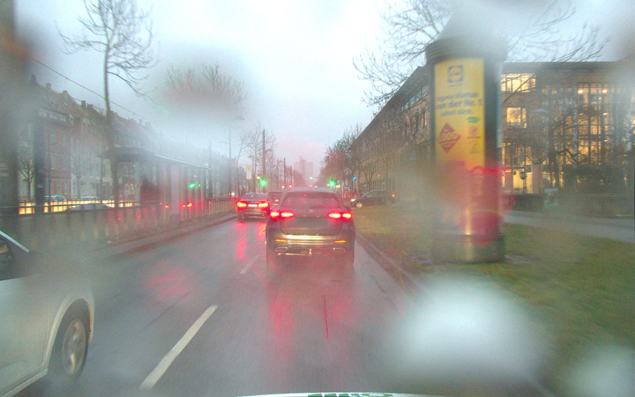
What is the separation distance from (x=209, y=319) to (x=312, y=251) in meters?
3.77

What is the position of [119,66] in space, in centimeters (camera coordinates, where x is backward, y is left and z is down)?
(-1575, 598, -362)

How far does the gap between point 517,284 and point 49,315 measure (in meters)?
6.07

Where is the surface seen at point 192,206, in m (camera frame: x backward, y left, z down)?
(-23.35, 5.68, 0.49)

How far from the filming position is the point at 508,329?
526 cm

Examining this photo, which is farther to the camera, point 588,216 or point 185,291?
point 588,216

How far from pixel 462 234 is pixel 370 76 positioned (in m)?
10.4

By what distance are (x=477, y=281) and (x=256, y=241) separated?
13.7 feet

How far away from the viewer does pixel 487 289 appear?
24.3 ft

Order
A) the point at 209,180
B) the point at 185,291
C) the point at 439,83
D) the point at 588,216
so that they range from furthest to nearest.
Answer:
the point at 209,180, the point at 588,216, the point at 439,83, the point at 185,291

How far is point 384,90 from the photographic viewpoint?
793 inches

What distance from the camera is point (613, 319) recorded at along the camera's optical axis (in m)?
5.64

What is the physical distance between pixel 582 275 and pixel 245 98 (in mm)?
24539

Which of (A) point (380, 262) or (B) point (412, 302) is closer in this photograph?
(B) point (412, 302)

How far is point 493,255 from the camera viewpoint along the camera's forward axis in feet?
35.2

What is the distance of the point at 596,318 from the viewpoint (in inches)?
219

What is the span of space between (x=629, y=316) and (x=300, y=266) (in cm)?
587

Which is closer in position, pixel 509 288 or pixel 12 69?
pixel 509 288

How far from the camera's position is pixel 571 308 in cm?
593

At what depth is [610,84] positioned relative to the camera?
6100 cm

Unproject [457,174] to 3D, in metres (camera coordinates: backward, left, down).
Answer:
(-10.85, -2.74, -0.40)

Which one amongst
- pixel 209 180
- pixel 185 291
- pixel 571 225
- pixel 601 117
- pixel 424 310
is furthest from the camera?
pixel 601 117

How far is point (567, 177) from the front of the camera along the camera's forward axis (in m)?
39.1
